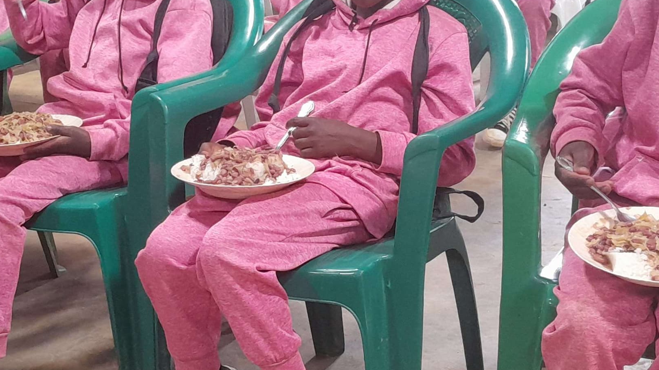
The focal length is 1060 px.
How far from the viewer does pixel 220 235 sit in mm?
1912

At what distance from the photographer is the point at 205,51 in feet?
8.04

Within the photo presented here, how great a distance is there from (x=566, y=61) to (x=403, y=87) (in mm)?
348

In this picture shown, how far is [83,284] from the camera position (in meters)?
3.13

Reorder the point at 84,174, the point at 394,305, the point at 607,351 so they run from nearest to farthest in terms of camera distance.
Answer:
the point at 607,351 → the point at 394,305 → the point at 84,174

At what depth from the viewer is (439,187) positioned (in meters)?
2.14

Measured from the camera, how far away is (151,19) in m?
2.51

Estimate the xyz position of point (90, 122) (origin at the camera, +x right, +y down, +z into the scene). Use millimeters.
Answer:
(-562, -145, 2485)

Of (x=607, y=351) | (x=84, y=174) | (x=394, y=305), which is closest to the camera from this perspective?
(x=607, y=351)

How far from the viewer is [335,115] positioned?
7.25 feet

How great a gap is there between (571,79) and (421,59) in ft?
1.14

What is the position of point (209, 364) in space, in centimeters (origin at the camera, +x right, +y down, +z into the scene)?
(-24, 36, 208)

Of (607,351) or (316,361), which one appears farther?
(316,361)

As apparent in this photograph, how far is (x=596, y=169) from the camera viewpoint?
1.91 meters

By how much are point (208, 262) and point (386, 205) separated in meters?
0.39

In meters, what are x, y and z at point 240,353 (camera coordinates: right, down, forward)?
(-0.23, 0.43, 2.67)

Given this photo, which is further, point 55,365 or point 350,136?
point 55,365

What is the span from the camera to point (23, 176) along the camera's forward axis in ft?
7.39

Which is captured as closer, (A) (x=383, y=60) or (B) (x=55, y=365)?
(A) (x=383, y=60)

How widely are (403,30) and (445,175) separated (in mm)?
326

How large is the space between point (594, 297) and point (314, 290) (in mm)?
519

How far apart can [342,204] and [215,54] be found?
64 cm

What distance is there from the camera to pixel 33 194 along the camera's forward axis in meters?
2.23
